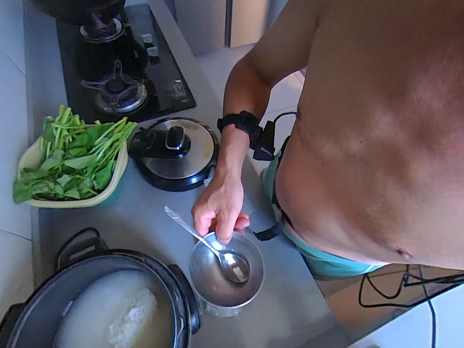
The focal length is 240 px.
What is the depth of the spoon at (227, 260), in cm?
37.3
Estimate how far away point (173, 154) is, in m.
0.684
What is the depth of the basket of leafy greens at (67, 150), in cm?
62.3
